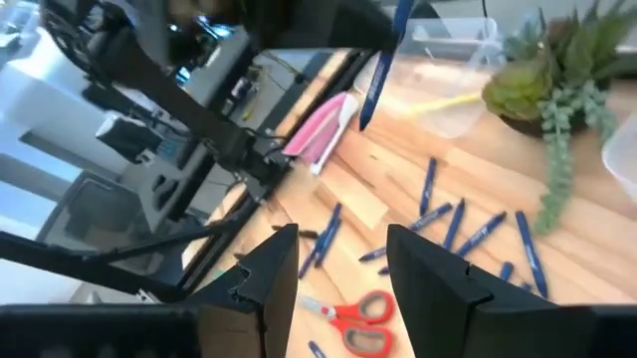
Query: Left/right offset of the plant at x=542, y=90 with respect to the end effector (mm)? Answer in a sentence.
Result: My estimate is 207 mm to the right.
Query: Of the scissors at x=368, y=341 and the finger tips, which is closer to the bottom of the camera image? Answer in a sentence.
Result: The scissors at x=368, y=341 is nearer the bottom of the camera image than the finger tips.
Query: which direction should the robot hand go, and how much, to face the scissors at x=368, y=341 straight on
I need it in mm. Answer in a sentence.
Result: 53 mm to the right and 256 mm down should do it.
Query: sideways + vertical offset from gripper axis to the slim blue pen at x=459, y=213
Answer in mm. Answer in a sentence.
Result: The in-plane displacement from the gripper axis to the slim blue pen at x=459, y=213 amounts to 160 mm to the right and 113 mm down.
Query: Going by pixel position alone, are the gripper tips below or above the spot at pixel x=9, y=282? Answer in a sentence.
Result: In the photo, the gripper tips are above the spot at pixel x=9, y=282.
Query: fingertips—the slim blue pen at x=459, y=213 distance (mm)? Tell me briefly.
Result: 316 mm in a straight line.
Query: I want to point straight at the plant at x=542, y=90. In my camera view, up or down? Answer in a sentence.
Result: Camera frame says up.
